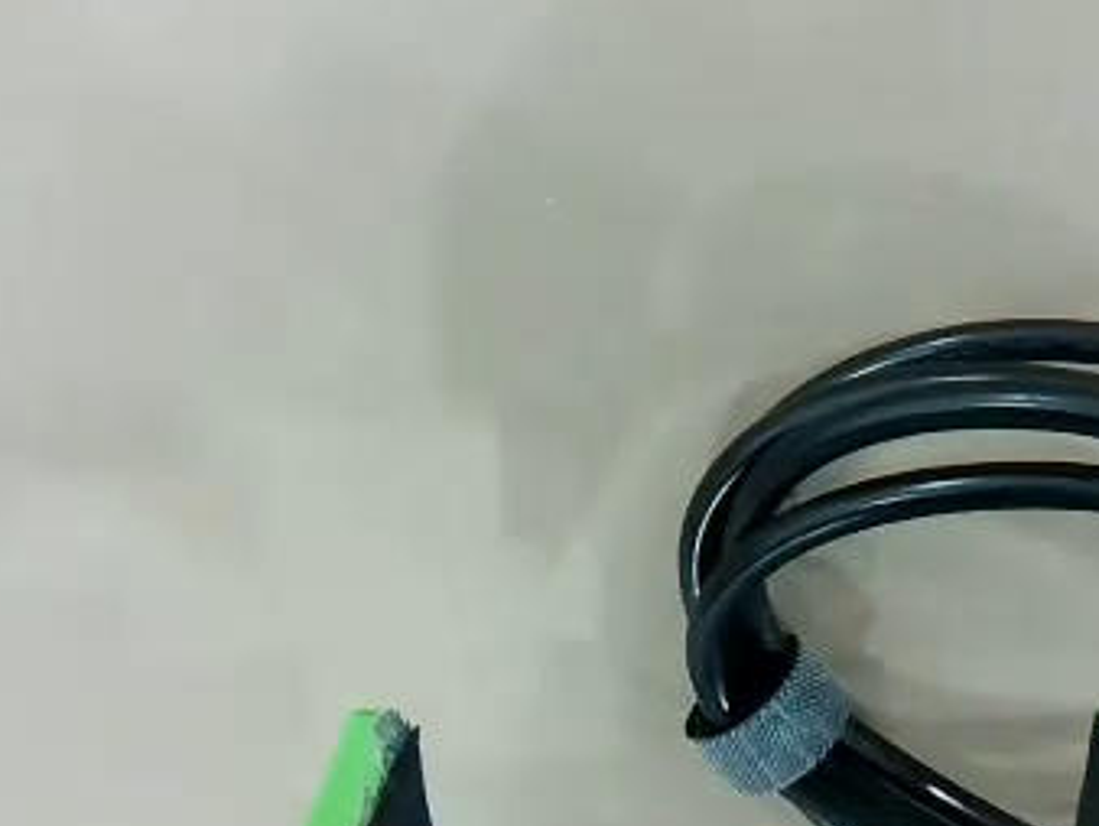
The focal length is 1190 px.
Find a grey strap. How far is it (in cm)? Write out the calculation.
Position in the image: (768, 720)
Opposite edges: (724, 778), (840, 684)
Size in the image = √((840 − 724)² + (778 − 684)²) = 149 px
Actual size ≈ 2.1 cm
Distance from the camera = focal length × actual size / size in the image = 1190 × 2.1 / 149 = 16.8 cm
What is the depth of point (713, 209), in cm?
15.8
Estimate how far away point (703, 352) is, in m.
0.17
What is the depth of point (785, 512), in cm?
16.1
